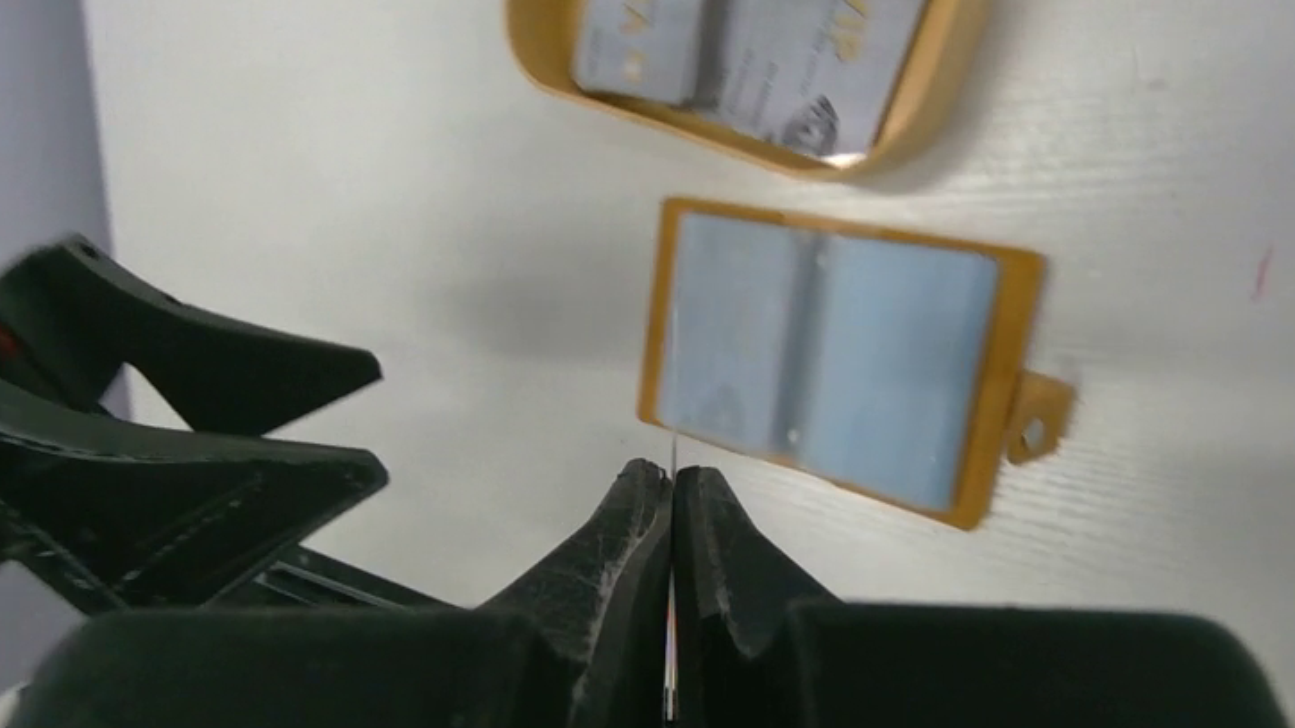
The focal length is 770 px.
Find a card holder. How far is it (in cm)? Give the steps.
Location: (836, 337)
Endpoints: (649, 332), (1071, 401)
Span in pixels = √((1071 - 649)² + (401 - 332)²) = 428 px
True span ≈ 17.3 cm
Distance from the camera = focal length · true span / span in pixels = 770 · 17.3 / 428 = 31.1 cm
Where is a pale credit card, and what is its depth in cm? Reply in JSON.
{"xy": [805, 97], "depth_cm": 28.8}
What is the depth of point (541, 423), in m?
0.403
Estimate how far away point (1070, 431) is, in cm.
26.6
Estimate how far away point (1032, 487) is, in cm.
27.5
